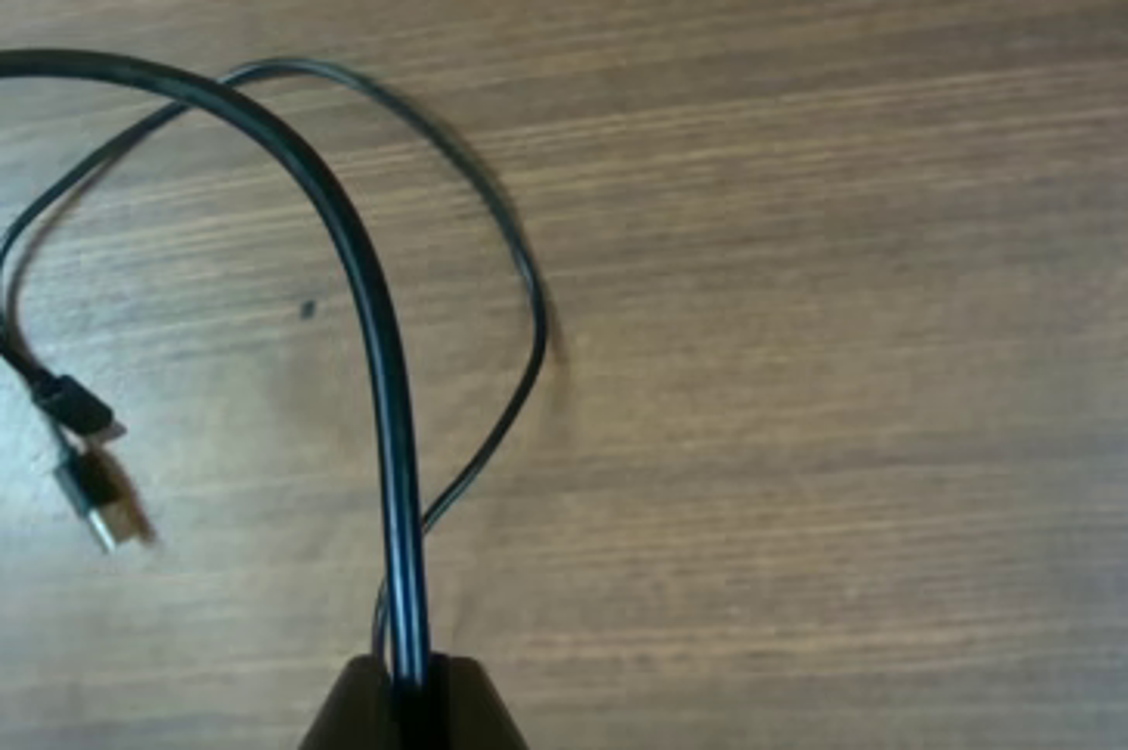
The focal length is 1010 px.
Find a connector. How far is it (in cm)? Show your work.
Pixel: (94, 491)
Edges: (67, 447), (120, 541)
Apparent span = sqrt((120 - 67)**2 + (541 - 447)**2) = 108 px
True span ~ 3.1 cm
Depth = focal length * true span / apparent span = 1010 * 3.1 / 108 = 29.0 cm
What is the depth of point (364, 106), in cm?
28.6
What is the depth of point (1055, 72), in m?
0.257
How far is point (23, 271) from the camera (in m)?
0.299
